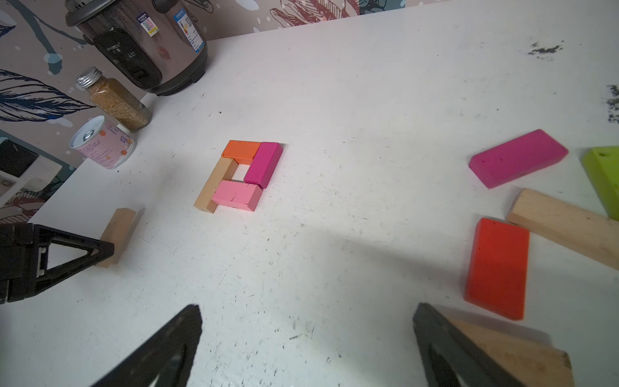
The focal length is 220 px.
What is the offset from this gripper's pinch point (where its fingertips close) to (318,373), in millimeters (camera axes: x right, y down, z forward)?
(8, 81, 73)

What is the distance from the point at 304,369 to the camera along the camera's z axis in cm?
17.3

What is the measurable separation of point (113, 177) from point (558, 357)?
596 mm

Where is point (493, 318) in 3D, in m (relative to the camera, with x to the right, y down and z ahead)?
(0.130, 0.083, 0.152)

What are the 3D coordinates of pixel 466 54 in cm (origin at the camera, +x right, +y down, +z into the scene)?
(20.8, -16.7, 28.3)

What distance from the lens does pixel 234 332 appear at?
0.20 m

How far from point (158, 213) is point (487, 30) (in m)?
0.52

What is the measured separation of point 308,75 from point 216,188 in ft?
0.77

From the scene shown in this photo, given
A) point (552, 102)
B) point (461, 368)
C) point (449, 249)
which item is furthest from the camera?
point (552, 102)

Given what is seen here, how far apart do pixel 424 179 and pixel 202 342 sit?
26.4 cm

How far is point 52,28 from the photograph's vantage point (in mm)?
464

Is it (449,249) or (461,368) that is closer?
(461,368)

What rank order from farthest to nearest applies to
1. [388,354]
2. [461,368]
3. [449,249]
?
[449,249] > [388,354] > [461,368]

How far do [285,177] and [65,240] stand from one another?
0.824 feet

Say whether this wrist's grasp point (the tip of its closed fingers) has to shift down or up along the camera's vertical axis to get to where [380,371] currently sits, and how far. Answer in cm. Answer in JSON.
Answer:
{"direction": "down", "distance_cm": 7.1}

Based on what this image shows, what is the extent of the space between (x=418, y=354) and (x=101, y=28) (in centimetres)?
62.3

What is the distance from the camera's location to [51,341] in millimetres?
267

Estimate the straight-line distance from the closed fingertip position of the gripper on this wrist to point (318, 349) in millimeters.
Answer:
107

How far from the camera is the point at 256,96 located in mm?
394

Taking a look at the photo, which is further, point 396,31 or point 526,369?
point 396,31

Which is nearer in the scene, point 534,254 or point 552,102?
point 534,254

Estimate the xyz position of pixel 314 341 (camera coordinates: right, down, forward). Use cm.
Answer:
(0.6, 11.6, 18.0)

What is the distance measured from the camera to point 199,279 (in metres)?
0.24

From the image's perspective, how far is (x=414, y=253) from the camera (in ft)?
0.62

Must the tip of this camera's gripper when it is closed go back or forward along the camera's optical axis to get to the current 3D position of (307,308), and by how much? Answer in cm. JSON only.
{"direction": "forward", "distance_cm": 9.9}

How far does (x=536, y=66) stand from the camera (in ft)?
0.79

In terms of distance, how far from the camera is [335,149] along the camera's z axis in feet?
0.90
